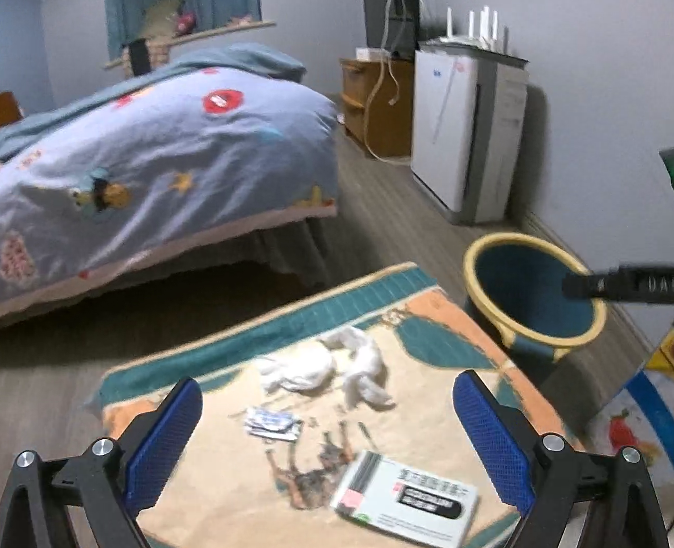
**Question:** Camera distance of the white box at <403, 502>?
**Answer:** about 23.4 cm

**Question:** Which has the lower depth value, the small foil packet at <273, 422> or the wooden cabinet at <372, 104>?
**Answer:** the small foil packet

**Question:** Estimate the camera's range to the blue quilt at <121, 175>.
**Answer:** about 49.4 cm

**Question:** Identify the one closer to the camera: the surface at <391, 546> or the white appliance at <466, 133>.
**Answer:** the surface at <391, 546>

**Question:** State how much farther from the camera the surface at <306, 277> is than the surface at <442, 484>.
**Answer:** about 51.6 cm

